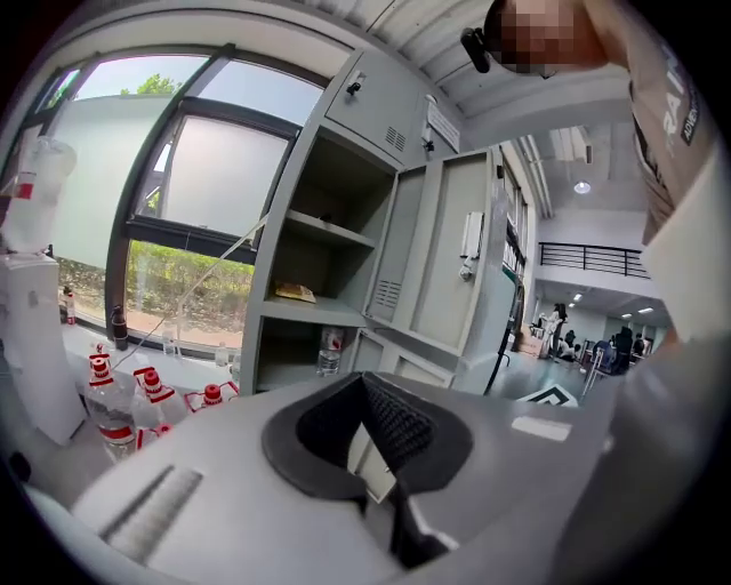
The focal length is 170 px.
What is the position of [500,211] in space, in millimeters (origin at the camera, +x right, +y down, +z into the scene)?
(944, -541, 944)

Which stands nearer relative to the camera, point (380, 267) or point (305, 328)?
point (380, 267)

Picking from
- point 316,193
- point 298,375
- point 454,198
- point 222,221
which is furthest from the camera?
point 222,221

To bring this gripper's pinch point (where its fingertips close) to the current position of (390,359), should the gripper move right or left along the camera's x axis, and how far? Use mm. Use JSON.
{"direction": "right", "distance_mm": 53}

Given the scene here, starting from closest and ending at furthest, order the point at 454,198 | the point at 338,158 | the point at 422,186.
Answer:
the point at 454,198 → the point at 422,186 → the point at 338,158

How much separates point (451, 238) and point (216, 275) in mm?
1158

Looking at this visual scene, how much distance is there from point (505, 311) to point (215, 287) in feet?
5.992

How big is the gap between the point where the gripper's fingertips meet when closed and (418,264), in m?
0.282

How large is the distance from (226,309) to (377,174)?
107.1cm

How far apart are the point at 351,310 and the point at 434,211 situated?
0.329 meters

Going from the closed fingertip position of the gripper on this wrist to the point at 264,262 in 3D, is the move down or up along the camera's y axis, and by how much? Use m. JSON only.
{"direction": "up", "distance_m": 0.108}

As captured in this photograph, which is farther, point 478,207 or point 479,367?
point 479,367

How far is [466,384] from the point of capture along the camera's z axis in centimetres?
74.6

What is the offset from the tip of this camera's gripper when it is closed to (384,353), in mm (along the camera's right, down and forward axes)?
(41, 98, 286)

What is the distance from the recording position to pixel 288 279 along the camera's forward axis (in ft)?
2.338

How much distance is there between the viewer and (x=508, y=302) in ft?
3.177

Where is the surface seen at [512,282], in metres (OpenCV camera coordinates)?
(1.009, -0.051, 0.961)

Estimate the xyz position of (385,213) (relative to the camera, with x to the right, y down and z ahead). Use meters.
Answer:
(0.065, -0.231, 0.488)

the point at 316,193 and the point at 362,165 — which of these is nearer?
the point at 362,165

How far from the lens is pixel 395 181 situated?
0.434m

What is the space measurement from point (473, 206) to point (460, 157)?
5.27 inches

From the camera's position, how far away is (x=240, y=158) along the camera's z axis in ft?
2.495

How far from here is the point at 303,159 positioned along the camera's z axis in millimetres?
304

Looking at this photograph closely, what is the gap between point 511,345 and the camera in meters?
3.645

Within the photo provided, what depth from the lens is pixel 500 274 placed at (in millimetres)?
803

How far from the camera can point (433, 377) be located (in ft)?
1.020

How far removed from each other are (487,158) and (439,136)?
412 mm
